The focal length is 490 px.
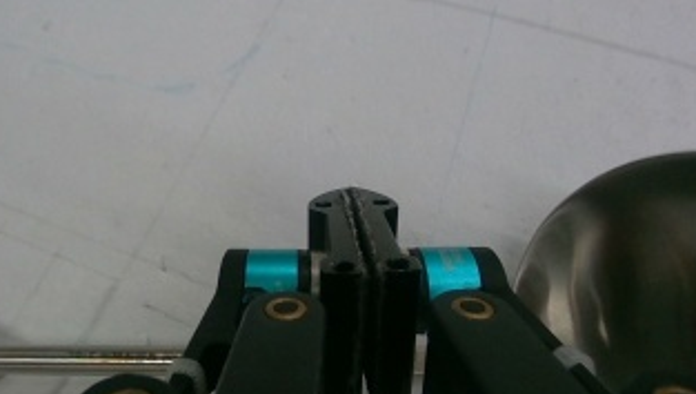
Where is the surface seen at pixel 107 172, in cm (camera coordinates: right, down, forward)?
(-7.2, -0.7, 13.9)

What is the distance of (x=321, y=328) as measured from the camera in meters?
0.063

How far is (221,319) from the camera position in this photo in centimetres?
7.3

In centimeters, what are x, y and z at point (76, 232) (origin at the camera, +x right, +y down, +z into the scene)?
(-7.7, 1.0, 13.0)

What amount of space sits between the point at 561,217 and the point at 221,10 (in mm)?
131

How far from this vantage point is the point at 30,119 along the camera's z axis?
0.145 meters

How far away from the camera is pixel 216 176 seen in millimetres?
141

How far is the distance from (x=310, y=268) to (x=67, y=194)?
94 mm

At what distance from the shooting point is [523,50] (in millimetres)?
172

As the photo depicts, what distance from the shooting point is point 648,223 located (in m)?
0.108

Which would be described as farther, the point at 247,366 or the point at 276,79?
the point at 276,79

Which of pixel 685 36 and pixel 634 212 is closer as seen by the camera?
pixel 634 212

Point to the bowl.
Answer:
(672,270)

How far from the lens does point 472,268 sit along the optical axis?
8.1 cm

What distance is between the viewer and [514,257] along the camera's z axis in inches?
5.40

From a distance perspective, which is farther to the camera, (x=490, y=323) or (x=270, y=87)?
(x=270, y=87)

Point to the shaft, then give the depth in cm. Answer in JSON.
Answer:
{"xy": [70, 359], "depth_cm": 10.8}

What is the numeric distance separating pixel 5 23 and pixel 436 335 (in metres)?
0.184

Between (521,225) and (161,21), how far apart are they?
0.452ft
